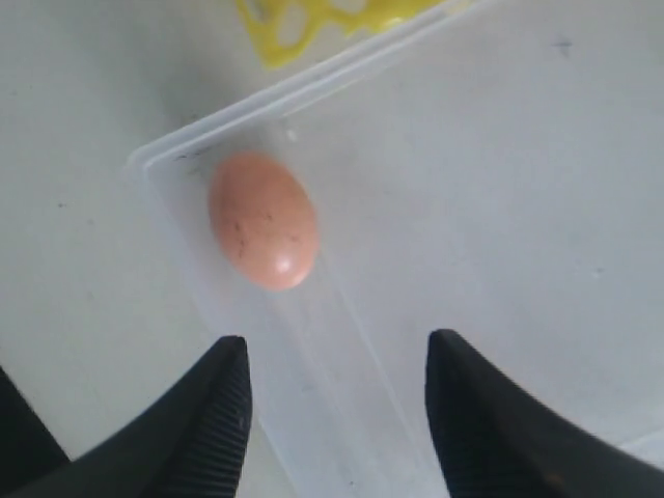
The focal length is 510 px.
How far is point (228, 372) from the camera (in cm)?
9.8
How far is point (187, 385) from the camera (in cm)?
9.2
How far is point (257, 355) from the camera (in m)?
0.26
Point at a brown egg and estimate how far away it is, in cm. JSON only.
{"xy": [261, 212], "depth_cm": 18.9}
